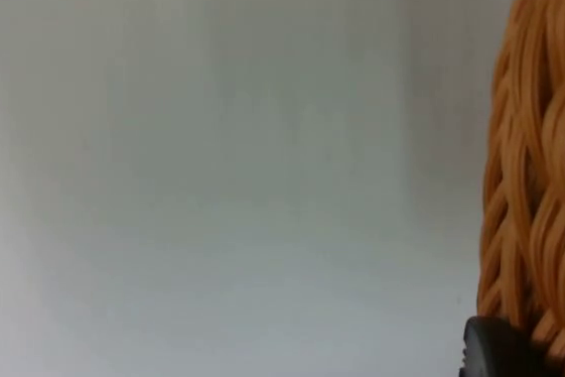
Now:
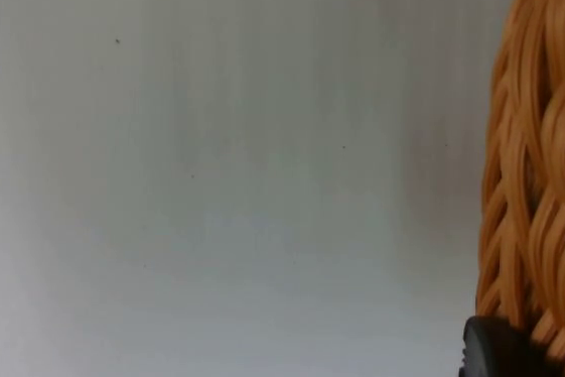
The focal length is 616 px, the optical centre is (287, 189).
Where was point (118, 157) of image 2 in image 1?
[98, 237]
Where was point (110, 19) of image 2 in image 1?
[80, 122]
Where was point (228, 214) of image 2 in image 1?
[202, 274]
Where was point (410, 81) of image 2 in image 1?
[364, 139]
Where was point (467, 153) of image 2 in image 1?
[427, 197]
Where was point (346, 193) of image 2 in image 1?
[312, 244]
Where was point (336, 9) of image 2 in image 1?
[287, 85]
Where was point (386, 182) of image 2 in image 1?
[349, 231]
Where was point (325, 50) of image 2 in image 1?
[280, 123]
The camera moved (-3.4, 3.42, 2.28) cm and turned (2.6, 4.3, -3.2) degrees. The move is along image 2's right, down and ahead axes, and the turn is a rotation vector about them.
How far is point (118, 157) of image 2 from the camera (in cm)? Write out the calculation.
Match in image 1: (98, 237)
Lens distortion: small
Corrected for the turn = (98, 237) rotated by (-2.6, -4.3, 3.2) degrees = (42, 255)
Parallax in y = 255 - 157 = 98 px
Pixels from centre = 255 - 189 = 66 px
Depth = (focal length * move down - pixels from centre * move ahead) / parallax = (616 * 3.42 - 66 * 2.28) / 98 = (2106.72 - 150.48) / 98 = 1956.24 / 98 = 20.0 cm
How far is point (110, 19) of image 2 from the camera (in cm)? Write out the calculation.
Match in image 1: (80, 122)
Lens distortion: small
Corrected for the turn = (80, 122) rotated by (-2.6, -4.3, 3.2) degrees = (32, 136)
Parallax in y = 136 - 19 = 117 px
Pixels from centre = 136 - 189 = -53 px
Depth = (focal length * move down - pixels from centre * move ahead) / parallax = (616 * 3.42 - (-53) * 2.28) / 117 = (2106.72 - (-120.84)) / 117 = 2227.56 / 117 = 19.0 cm
